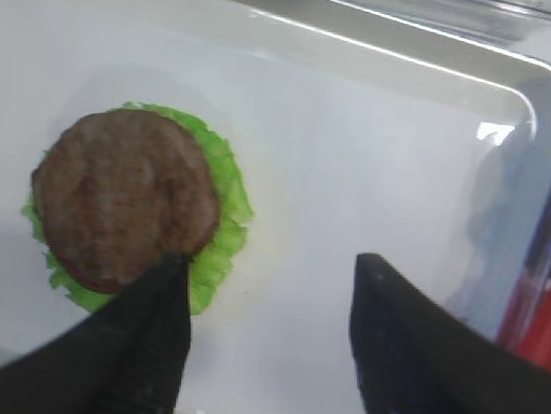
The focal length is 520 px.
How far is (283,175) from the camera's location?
0.29 meters

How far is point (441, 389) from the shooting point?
0.07 meters

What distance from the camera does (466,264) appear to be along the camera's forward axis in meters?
0.29

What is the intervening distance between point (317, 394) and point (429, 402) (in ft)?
0.79

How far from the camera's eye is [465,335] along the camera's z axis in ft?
0.27

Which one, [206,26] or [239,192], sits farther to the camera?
[206,26]

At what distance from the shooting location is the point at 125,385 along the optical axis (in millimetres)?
76

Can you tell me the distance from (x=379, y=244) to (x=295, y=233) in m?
0.05

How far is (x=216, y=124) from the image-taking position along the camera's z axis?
296 mm

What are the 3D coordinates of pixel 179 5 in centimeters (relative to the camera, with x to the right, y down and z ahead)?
(-5.5, -11.4, 29.6)

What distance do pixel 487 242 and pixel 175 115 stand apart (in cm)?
18.1

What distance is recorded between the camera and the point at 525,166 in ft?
0.94

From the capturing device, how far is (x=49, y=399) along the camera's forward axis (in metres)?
0.06

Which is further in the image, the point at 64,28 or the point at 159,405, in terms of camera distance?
the point at 64,28

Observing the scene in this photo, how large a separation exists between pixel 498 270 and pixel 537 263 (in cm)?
3.1

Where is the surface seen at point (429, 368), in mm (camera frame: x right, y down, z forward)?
(21, 22, 72)

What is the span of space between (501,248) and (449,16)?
126mm

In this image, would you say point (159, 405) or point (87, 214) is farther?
point (87, 214)

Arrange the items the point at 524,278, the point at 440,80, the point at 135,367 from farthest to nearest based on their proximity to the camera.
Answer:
the point at 440,80 > the point at 524,278 > the point at 135,367

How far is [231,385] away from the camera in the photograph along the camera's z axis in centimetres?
30.0

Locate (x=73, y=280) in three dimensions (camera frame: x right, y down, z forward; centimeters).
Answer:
(-10.6, 3.9, 27.8)

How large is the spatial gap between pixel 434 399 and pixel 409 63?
250mm

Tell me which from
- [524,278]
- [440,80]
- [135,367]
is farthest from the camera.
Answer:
[440,80]
